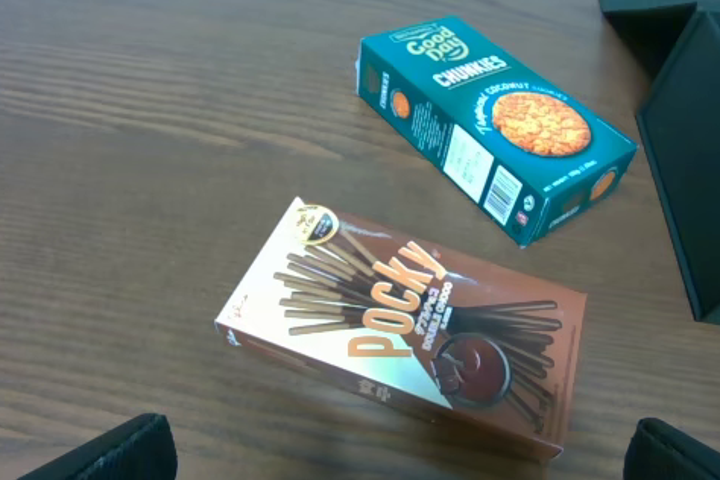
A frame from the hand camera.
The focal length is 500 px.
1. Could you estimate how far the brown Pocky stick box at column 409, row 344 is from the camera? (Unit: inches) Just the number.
8
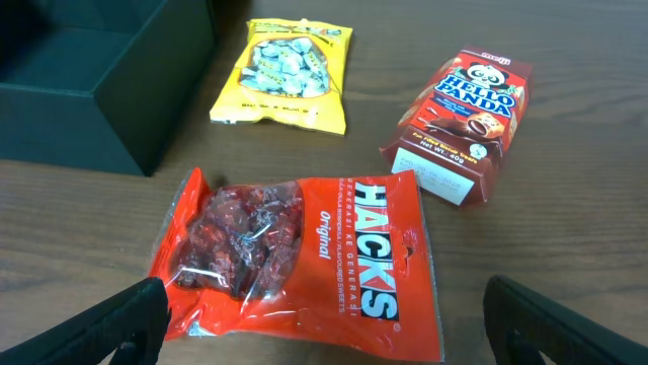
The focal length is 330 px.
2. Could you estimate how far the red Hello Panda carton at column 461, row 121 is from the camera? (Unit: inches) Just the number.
9
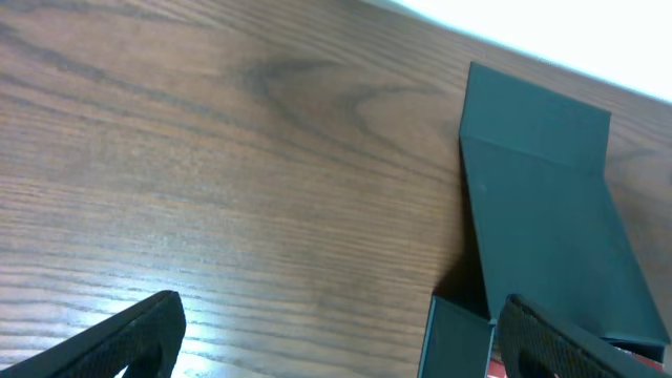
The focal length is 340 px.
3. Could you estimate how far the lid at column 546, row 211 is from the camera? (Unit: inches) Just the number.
13
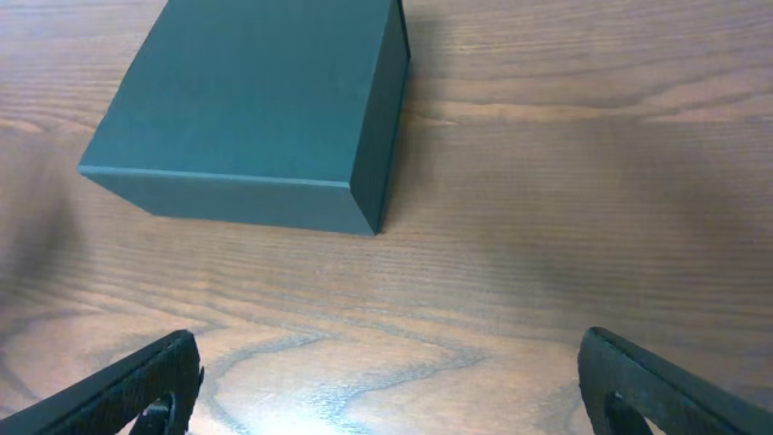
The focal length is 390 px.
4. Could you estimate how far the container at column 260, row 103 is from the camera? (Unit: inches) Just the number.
10
